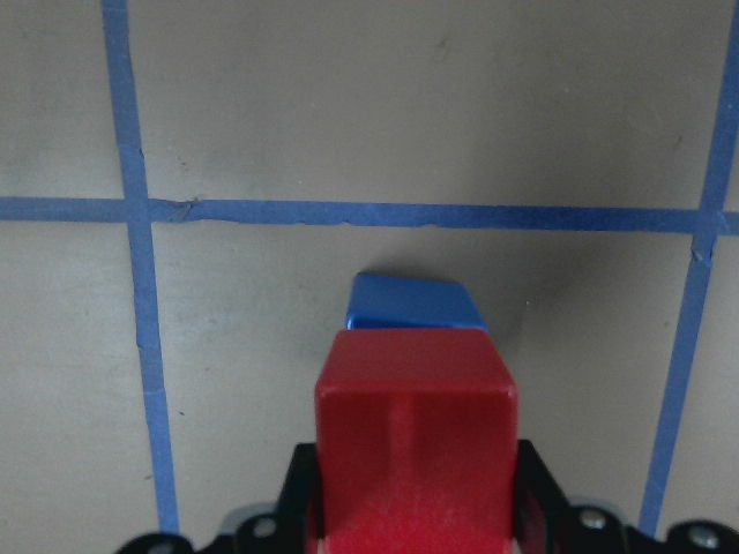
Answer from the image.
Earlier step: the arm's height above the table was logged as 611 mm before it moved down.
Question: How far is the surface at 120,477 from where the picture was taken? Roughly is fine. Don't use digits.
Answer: Two hundred sixty-two millimetres.

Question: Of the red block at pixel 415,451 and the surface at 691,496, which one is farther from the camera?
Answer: The surface at 691,496.

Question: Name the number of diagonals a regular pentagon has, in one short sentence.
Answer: A regular pentagon has five diagonals.

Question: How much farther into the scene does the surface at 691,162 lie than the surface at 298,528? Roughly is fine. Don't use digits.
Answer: One hundred five millimetres.

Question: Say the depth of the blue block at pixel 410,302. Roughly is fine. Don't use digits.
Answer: Two hundred one millimetres.

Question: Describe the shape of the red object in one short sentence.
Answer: It is a block shaped like a cube or box.

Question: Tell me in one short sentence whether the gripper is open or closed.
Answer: The gripper is closed on an object.

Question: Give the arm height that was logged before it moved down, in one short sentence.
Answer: The logged arm height was 611 mm.

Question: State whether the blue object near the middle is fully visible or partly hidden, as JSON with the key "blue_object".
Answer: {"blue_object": "partly hidden"}

